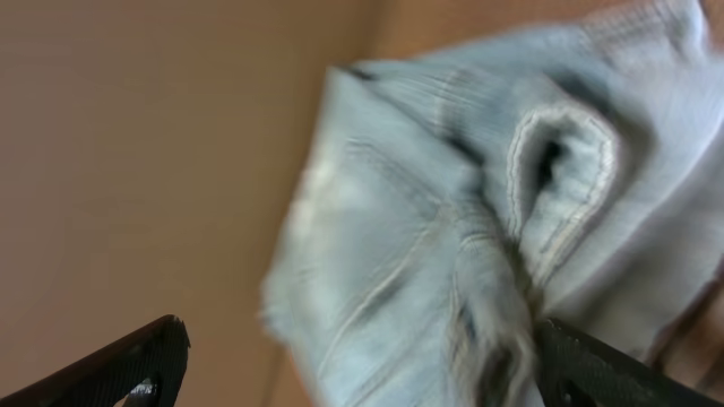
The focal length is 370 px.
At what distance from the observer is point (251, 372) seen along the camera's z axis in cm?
39.3

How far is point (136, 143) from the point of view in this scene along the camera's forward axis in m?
0.267

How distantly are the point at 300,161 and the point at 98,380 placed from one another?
0.287 metres

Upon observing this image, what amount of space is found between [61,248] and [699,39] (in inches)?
15.03

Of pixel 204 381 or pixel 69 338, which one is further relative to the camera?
pixel 204 381

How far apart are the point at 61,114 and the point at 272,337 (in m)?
0.274

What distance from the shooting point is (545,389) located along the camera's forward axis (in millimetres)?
89

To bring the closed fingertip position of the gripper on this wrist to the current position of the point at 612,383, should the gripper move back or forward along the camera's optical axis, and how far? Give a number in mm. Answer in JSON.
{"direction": "back", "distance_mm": 28}

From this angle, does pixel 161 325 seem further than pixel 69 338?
No

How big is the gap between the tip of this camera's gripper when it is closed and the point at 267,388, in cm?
37.8

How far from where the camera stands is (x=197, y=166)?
0.969 feet

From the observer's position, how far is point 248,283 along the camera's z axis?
355 millimetres

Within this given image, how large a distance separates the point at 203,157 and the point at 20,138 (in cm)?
11.0

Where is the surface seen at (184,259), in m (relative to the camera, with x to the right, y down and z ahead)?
(-0.149, 0.050, 0.315)

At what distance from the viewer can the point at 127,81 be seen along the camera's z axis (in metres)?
0.252

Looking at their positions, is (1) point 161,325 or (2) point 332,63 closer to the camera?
(1) point 161,325

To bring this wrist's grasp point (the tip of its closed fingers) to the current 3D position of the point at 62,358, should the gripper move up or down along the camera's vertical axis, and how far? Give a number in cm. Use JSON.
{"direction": "down", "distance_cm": 8.9}

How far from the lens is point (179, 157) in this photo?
0.286m

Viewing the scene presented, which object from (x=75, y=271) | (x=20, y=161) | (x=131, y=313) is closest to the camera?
(x=20, y=161)

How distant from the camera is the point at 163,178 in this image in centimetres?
28.4

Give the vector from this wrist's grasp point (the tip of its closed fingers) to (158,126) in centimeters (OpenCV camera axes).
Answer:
(-14.8, -9.1, 17.6)

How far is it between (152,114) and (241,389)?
11.66 inches

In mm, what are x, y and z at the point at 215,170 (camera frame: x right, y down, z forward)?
(-119, -26, 304)

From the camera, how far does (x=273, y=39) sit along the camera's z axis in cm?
29.5

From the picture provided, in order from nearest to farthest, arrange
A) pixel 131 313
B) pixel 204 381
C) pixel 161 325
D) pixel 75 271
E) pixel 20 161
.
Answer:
1. pixel 161 325
2. pixel 20 161
3. pixel 75 271
4. pixel 131 313
5. pixel 204 381

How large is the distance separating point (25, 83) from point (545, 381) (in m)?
0.308

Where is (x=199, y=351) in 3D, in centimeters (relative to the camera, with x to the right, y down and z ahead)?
(-15.3, 14.4, 35.1)
